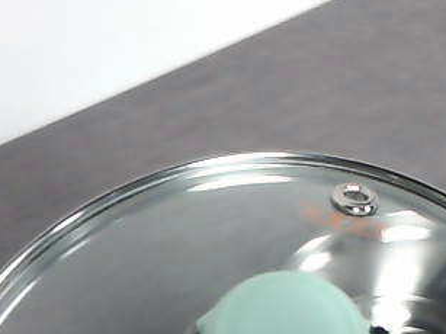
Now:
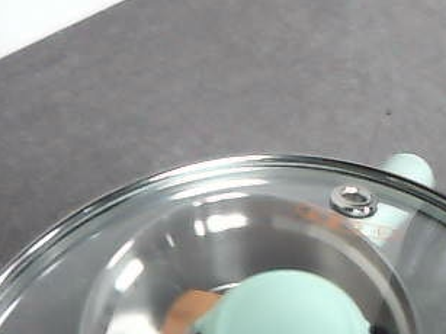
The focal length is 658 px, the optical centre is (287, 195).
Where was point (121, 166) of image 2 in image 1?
hidden
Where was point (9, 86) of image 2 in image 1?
[169, 100]
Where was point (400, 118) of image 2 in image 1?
out of view
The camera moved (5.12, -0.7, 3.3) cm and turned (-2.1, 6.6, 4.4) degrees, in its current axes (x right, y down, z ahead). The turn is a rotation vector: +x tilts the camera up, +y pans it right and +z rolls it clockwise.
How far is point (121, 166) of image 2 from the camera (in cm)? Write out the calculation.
In image 1: hidden, so can't triangulate
Estimated depth ≈ 53.9 cm
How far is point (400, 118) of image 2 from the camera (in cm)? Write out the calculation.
In image 1: out of view, so can't triangulate
Estimated depth ≈ 59.4 cm
